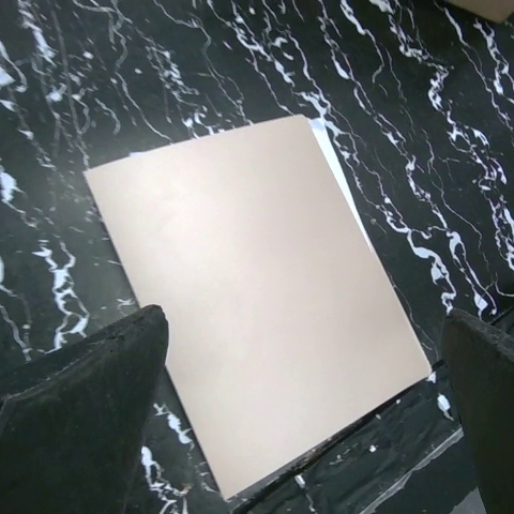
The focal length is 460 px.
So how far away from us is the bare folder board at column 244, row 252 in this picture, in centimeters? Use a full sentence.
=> The camera sees the bare folder board at column 244, row 252 at a depth of 45.2 centimetres.
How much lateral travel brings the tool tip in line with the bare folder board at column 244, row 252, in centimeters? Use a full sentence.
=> Seen from the wrist camera, the bare folder board at column 244, row 252 is offset from the fingertips by 6.2 centimetres left.
